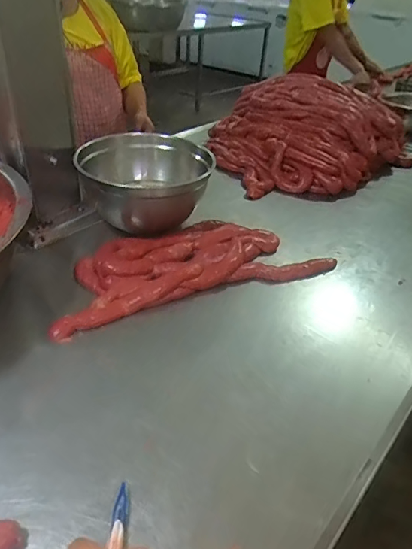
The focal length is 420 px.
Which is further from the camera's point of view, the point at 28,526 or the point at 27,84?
the point at 27,84

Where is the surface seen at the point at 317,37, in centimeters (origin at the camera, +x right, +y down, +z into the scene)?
(50.1, -106.7, 195.1)

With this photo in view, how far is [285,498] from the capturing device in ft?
1.679

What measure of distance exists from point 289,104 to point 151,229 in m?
0.679

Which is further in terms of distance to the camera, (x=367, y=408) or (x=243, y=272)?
(x=243, y=272)

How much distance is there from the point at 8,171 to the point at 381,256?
79.9 centimetres

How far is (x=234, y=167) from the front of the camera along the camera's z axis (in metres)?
1.296

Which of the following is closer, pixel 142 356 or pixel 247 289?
pixel 142 356

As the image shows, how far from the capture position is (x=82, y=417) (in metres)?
0.568

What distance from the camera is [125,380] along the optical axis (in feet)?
2.056

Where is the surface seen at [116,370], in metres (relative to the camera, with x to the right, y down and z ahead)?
(-0.139, 0.148, 0.642)

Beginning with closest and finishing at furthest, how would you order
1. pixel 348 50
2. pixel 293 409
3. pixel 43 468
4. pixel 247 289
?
pixel 43 468, pixel 293 409, pixel 247 289, pixel 348 50

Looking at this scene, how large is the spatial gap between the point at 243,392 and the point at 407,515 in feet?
3.384

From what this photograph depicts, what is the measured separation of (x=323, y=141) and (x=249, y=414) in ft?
2.925

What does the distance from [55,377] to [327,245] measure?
0.647 metres

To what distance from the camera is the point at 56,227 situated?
3.089 ft

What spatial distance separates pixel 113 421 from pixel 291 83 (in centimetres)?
119.5

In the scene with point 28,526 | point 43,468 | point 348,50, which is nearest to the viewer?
point 28,526

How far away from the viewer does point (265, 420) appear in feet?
1.923

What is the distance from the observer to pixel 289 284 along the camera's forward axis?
0.843m

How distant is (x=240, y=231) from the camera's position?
93.9cm

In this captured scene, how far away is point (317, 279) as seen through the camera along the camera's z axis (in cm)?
86.0

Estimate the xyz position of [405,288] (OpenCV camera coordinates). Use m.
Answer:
(0.399, 0.029, 0.856)
